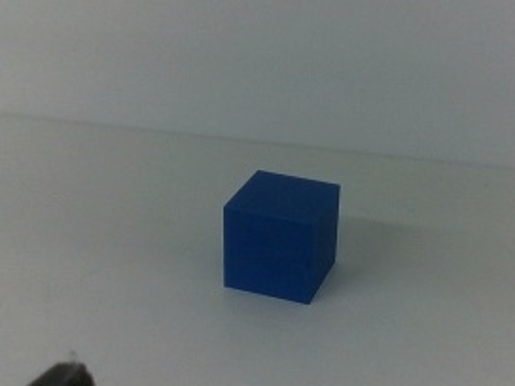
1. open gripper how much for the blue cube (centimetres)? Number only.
7
